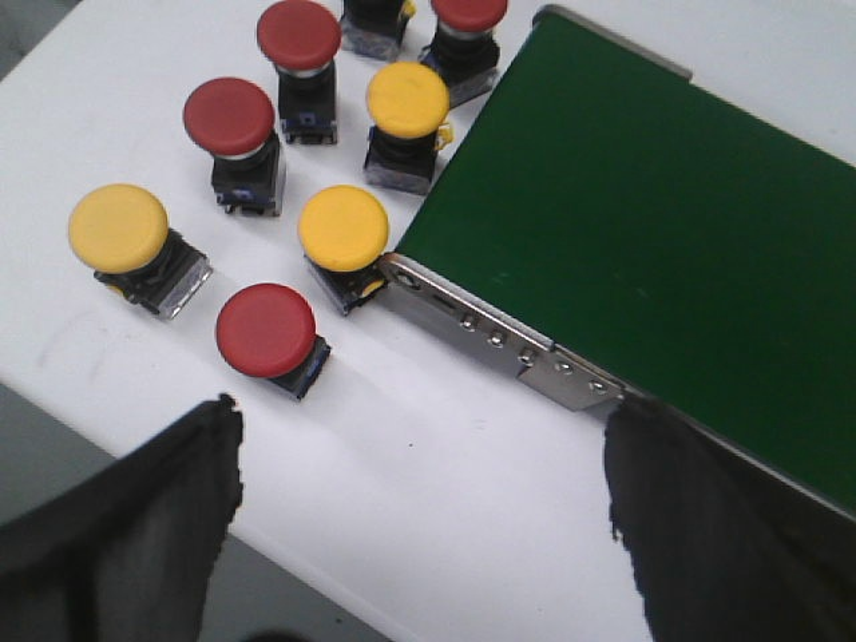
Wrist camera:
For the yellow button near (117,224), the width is 3.7 centimetres.
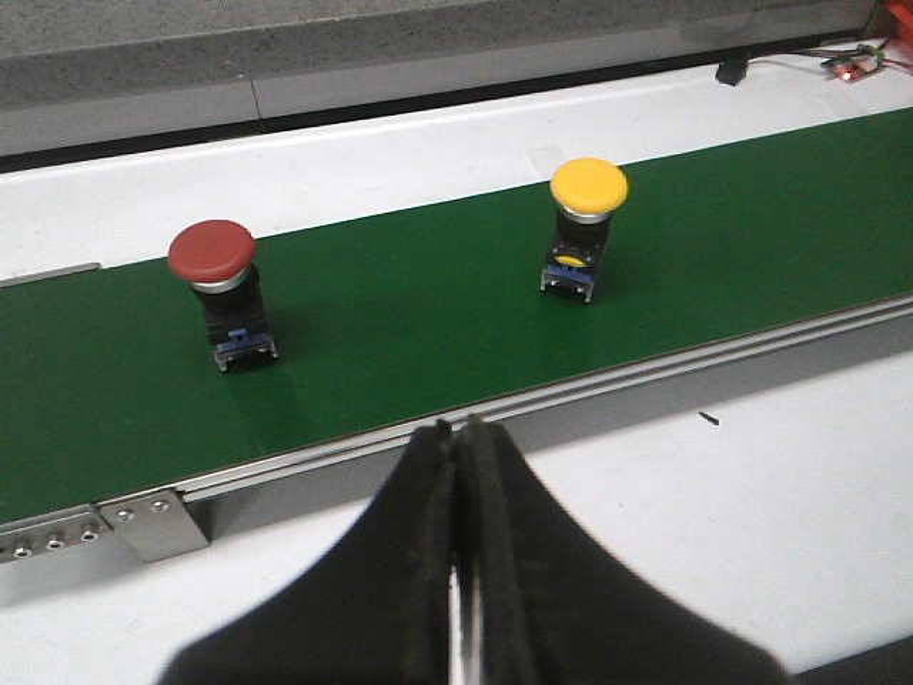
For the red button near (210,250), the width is 3.7 centimetres.
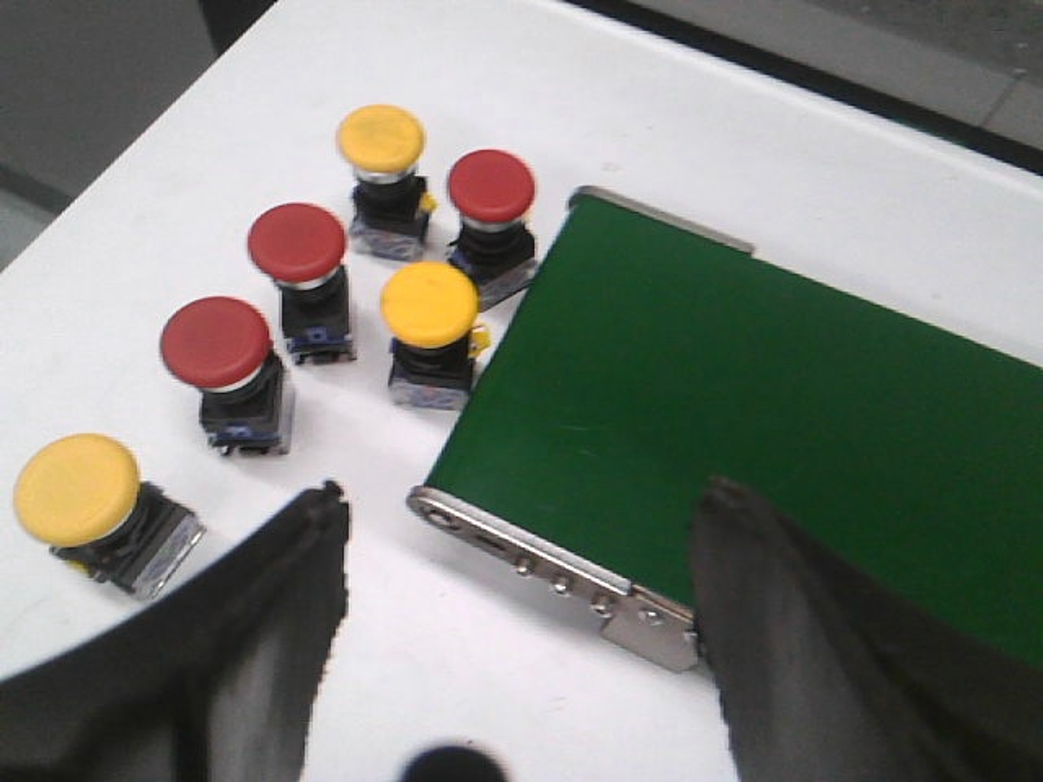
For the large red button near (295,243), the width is 3.7 centimetres.
